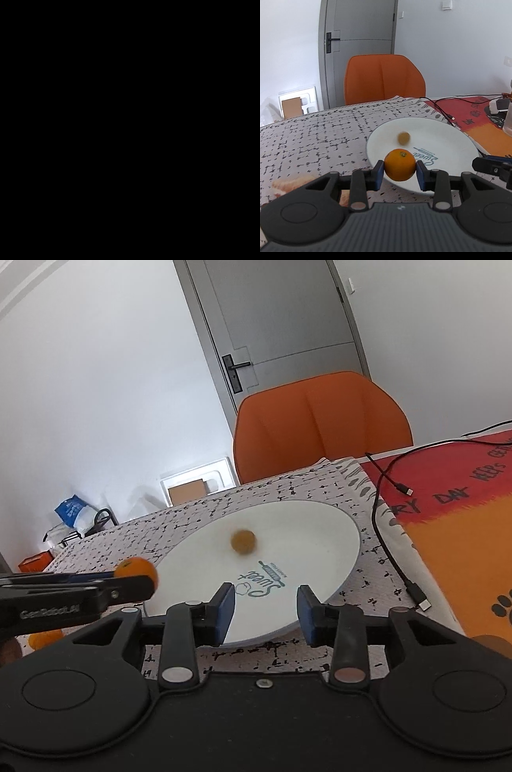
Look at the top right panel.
1. For a two-finger grasp, how wide is the small brownish-yellow fruit at pixel x=403, y=138? (in centimeters)
About 2.8 cm across.
2. Is the black-and-white patterned tablecloth at pixel x=315, y=135 or is the pale pink peeled fruit segment at pixel x=292, y=184 the farther one from the camera?
the black-and-white patterned tablecloth
